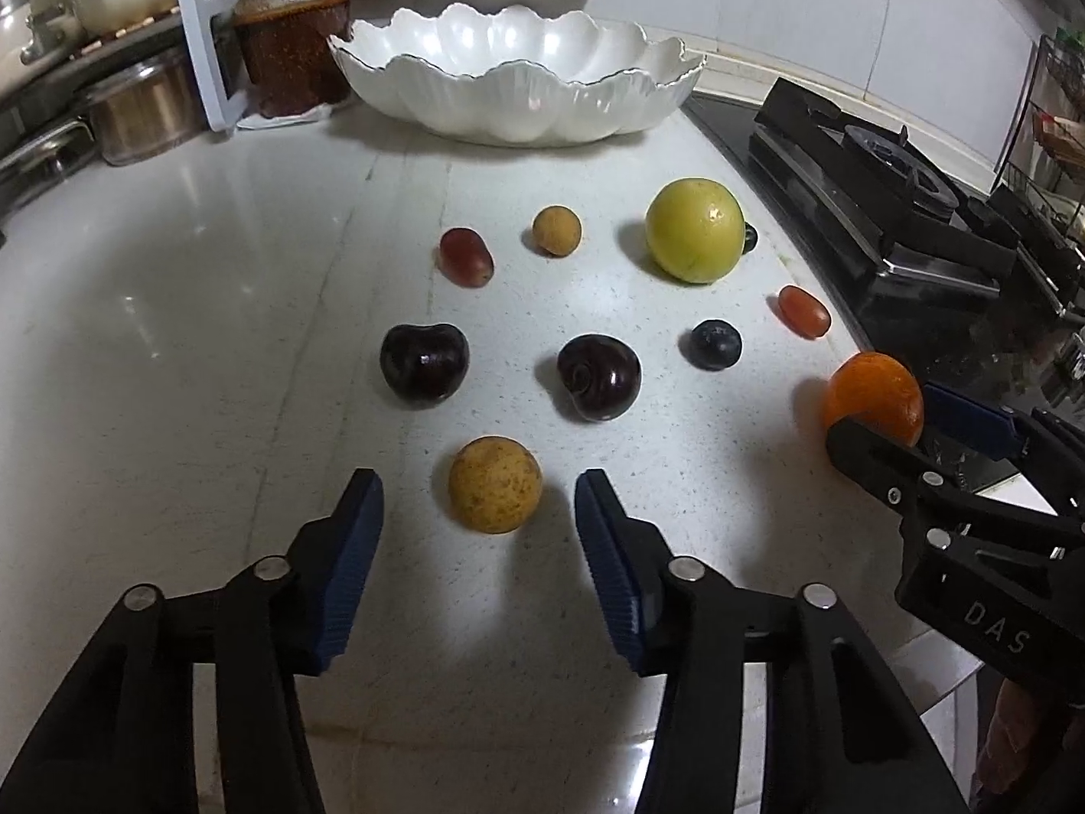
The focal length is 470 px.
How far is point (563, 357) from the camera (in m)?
0.151
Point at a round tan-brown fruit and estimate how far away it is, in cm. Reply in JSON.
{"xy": [493, 473], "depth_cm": 12.0}
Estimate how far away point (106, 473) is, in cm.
13.7
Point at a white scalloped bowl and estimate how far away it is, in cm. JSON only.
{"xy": [515, 76], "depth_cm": 20.8}
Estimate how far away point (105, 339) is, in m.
0.183
